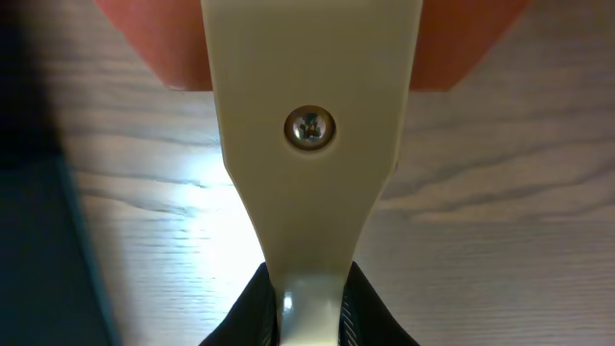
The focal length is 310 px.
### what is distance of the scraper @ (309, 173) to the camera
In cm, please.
5.9

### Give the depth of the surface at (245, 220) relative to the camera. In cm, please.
18.7

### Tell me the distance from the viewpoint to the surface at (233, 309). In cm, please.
6.8

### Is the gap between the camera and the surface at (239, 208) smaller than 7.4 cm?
nope

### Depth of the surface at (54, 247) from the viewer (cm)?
17.0

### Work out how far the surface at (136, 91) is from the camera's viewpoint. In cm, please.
15.9

